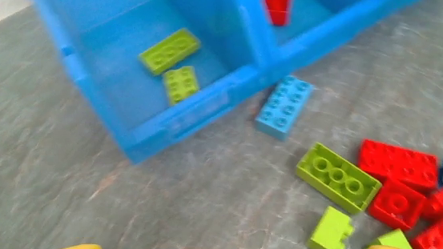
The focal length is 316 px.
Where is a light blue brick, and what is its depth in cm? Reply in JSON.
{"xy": [285, 106], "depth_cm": 30.7}
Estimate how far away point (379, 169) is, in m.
0.27
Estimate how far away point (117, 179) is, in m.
0.31
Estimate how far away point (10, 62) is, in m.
0.39
